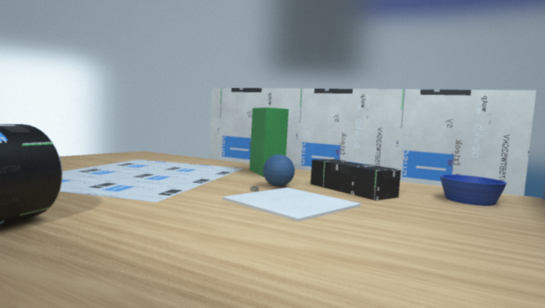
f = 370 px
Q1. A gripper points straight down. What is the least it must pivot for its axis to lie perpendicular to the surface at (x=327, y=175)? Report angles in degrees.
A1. 90

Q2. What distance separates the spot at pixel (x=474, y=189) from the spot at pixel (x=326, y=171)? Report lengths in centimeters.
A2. 18

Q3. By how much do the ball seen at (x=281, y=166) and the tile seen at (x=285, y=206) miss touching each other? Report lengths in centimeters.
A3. 1

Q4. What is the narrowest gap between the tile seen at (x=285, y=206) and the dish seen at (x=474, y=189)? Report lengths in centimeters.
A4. 13

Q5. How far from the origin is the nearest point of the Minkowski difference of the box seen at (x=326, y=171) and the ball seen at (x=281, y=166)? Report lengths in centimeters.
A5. 3

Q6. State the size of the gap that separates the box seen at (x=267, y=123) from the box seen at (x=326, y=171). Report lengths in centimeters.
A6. 7

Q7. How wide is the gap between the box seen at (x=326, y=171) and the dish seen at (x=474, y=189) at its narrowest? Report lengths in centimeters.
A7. 6

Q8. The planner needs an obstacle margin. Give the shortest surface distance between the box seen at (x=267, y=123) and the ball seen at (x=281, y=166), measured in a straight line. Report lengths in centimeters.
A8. 6

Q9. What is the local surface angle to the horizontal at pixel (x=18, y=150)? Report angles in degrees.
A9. 56

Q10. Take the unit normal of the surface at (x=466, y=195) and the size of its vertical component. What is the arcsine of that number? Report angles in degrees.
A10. 20

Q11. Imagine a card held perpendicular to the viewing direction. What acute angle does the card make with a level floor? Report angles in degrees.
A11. 85

